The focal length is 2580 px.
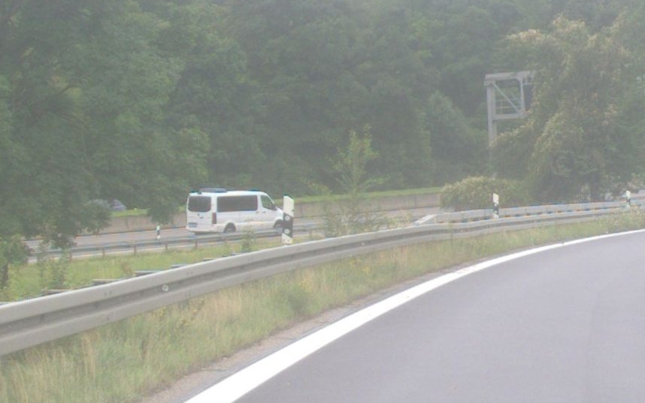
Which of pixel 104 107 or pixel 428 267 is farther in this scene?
pixel 104 107

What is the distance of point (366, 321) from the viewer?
27.9 metres

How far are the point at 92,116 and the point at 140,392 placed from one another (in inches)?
1507

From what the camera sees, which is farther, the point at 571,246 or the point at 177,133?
the point at 571,246

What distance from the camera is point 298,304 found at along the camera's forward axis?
26.5m

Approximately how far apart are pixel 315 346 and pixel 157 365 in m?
4.71

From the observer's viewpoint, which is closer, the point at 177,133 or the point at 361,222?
the point at 361,222

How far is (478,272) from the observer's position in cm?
4237

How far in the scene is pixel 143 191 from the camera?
2145 inches

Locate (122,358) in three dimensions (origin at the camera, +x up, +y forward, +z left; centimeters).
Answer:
(-109, 1817, 140)

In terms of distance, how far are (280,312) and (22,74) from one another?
28.1m

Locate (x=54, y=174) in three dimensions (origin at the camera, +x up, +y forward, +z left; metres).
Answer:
(0.53, 52.10, 5.37)

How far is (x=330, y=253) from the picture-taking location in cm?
3182

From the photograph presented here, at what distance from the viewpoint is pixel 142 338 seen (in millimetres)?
19995

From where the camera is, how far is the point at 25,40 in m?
55.0

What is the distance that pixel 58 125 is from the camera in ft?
181

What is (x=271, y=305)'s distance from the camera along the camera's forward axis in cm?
2605

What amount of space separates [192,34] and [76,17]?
3117 millimetres

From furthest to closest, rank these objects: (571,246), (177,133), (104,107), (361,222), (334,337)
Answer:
(571,246) → (177,133) → (104,107) → (361,222) → (334,337)

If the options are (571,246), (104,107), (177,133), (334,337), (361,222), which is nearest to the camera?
(334,337)

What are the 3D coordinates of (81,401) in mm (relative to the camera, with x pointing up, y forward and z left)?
(-1219, 15873, 1474)

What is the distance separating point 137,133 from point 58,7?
4.46 metres

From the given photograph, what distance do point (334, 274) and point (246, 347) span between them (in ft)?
32.0
